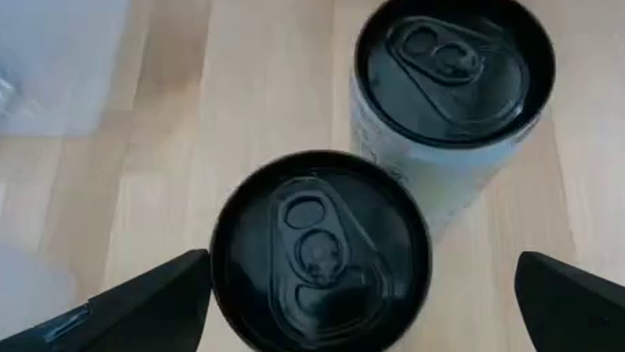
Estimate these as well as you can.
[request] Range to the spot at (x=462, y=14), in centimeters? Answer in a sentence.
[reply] Seen from the camera, the spot at (x=462, y=14) lies at a depth of 13cm.
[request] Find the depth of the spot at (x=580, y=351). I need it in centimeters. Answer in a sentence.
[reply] Relative to the camera, the spot at (x=580, y=351) sits at a depth of 8cm.
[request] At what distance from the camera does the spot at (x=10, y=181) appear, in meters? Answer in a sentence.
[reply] The spot at (x=10, y=181) has a depth from the camera of 0.29m.
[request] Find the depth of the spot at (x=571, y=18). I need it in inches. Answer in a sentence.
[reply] The camera sees the spot at (x=571, y=18) at a depth of 12in.
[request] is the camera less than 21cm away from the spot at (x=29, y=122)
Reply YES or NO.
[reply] NO
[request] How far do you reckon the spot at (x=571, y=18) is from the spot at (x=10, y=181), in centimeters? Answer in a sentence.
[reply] Between the spot at (x=571, y=18) and the spot at (x=10, y=181), the distance is 40cm.
